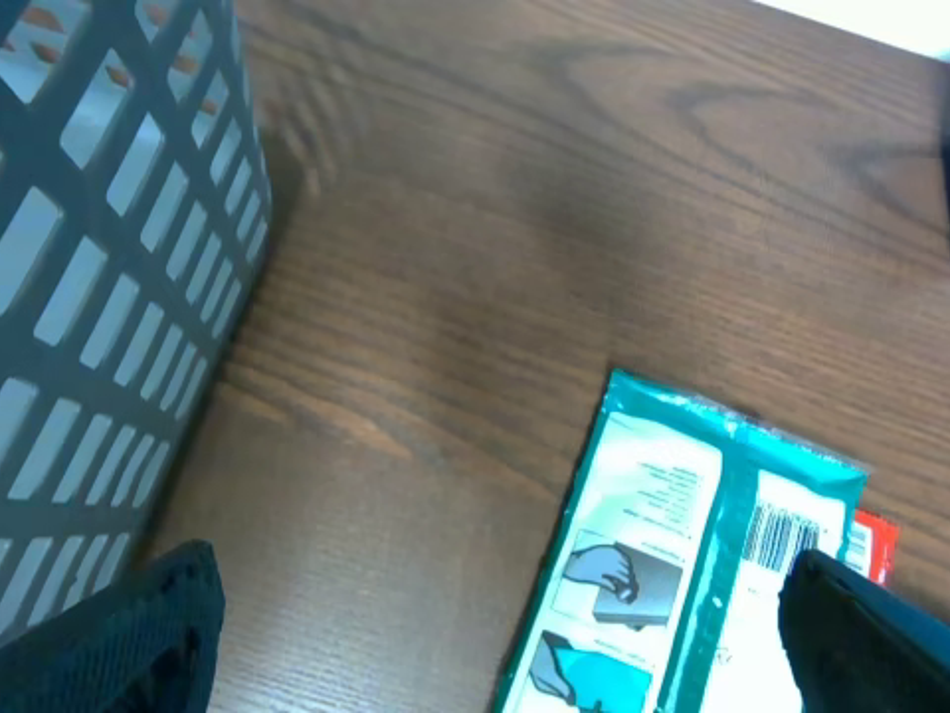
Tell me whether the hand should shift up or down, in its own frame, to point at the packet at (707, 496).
Down.
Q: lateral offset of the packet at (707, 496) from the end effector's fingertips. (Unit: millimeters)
94 mm right.
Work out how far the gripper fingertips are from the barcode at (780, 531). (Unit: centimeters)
25.3 cm.
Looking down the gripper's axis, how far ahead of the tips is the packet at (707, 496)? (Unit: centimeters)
17.6 cm.
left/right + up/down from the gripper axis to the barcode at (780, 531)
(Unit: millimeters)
129 mm right / 137 mm down.
